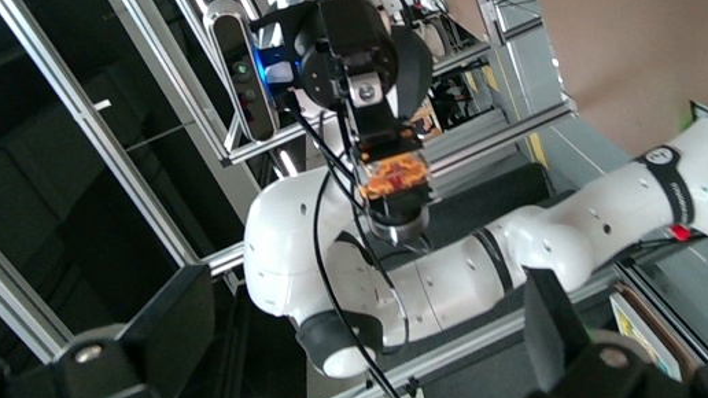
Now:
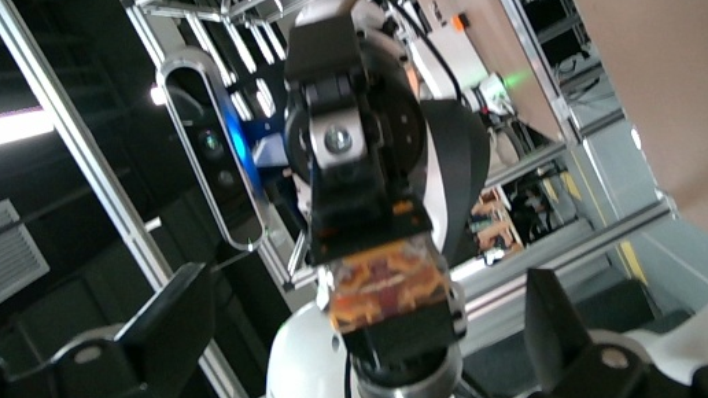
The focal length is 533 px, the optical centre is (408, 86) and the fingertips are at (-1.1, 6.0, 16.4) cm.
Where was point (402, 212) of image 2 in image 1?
[406, 136]
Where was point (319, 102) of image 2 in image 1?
[352, 66]
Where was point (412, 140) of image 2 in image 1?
[389, 74]
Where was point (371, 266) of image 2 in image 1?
[391, 165]
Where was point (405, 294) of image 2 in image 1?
[406, 179]
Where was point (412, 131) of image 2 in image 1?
[390, 67]
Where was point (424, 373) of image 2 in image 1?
[410, 219]
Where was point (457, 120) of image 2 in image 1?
[410, 43]
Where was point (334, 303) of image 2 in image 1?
[370, 183]
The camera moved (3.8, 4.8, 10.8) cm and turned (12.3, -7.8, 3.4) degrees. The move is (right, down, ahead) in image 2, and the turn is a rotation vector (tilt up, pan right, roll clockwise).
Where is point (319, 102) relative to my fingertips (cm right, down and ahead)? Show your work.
Same point in image 1: (352, 66)
Lens distortion: small
With the camera's turn undone = (352, 66) rotated by (-12.3, 7.8, -3.4) degrees = (427, 183)
Parallax in x = 427 − 319 = 108 px
Pixels from centre = 427 − 408 = 19 px
Depth = (focal length × move right − pixels from centre × move ahead) / parallax = (533 × 3.8 − 19 × 10.8) / 108 = (2025.4 − 205.2) / 108 = 1820.2 / 108 = 16.9 cm
Right of the camera = (x − centre x) × depth / focal length = (319 − 408) × 16.9 / 533 = -2.8 cm
Down from the camera = (y − centre y) × depth / focal length = (102 − 86) × 16.9 / 533 = 0.5 cm
From the fingertips = (right, down, depth) − fingertips = (-2.8, 0.5, 16.9) − (-1.1, 6.0, 16.4) = (-1.7, -5.5, 0.5) cm
Is that point where the fingertips would close? no
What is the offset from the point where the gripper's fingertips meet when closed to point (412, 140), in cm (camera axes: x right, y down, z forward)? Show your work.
Same point in image 1: (389, 74)
Lens distortion: small
With the camera's turn undone = (389, 74) rotated by (-12.3, 7.8, -3.4) degrees = (465, 189)
Parallax in x = 465 − 412 = 53 px
Pixels from centre = 465 − 408 = 57 px
Depth = (focal length × move right − pixels from centre × move ahead) / parallax = (533 × 3.8 − 57 × 10.8) / 53 = (2025.4 − 615.6) / 53 = 1409.8 / 53 = 26.6 cm
Right of the camera = (x − centre x) × depth / focal length = (412 − 408) × 26.6 / 533 = 0.2 cm
Down from the camera = (y − centre y) × depth / focal length = (140 − 86) × 26.6 / 533 = 2.7 cm
From the fingertips = (right, down, depth) − fingertips = (0.2, 2.7, 26.6) − (-1.1, 6.0, 16.4) = (1.3, -3.3, 10.2) cm
Is that point where the fingertips would close? no
